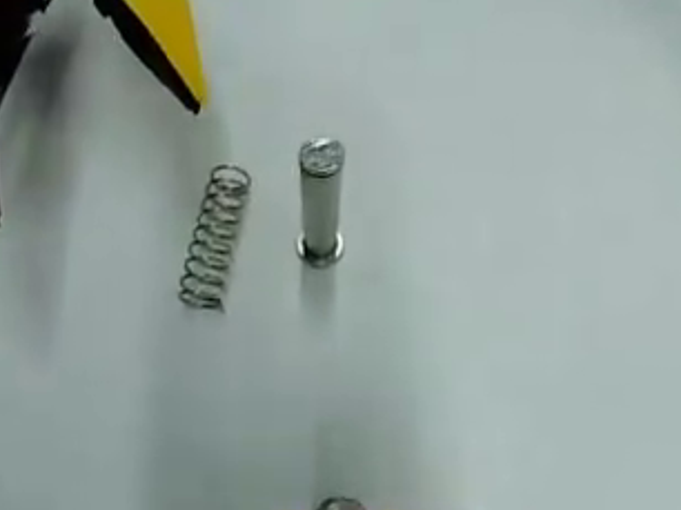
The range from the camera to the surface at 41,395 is 6 in.
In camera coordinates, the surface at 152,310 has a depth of 6 in.
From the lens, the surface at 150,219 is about 7 in away.
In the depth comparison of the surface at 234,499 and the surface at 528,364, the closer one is the surface at 234,499.
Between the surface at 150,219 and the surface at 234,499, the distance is 4 in.
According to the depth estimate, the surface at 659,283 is 7 in from the camera.
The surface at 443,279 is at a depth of 7 in.
